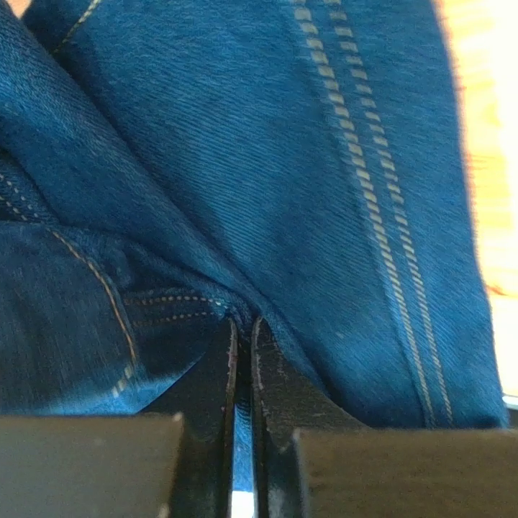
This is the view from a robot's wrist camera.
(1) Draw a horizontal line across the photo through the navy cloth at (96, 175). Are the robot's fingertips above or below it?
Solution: below
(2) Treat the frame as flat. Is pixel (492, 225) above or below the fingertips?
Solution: above
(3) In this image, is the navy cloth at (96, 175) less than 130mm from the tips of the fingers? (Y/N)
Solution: Y
